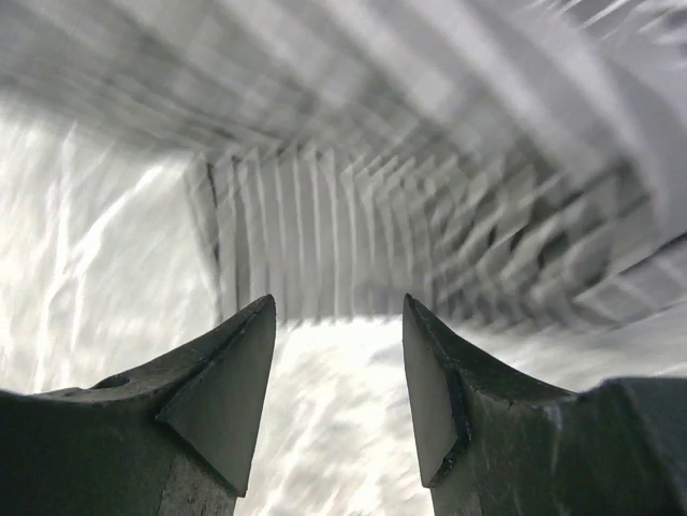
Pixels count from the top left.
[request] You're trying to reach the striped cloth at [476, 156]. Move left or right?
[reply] Right.
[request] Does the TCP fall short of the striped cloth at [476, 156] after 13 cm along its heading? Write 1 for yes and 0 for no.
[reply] 0
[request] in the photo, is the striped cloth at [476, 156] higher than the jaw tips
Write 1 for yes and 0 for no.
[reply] 1.
